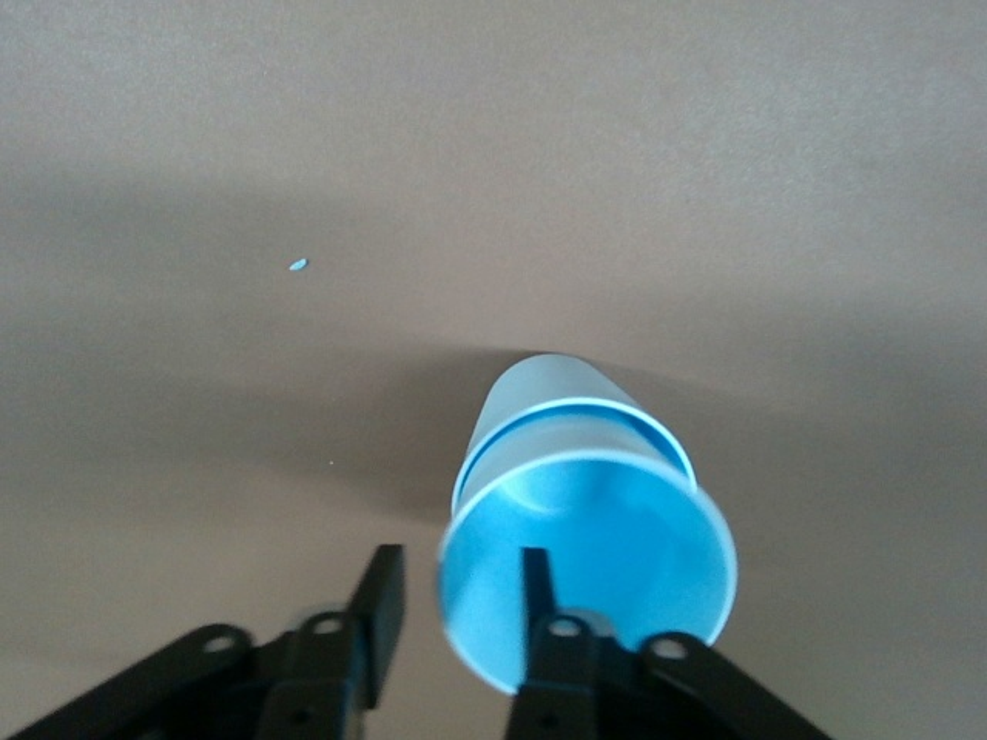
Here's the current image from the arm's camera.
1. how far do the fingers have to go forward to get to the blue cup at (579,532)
Approx. 2.6 in.
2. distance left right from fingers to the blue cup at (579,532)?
Right: 1.6 in.
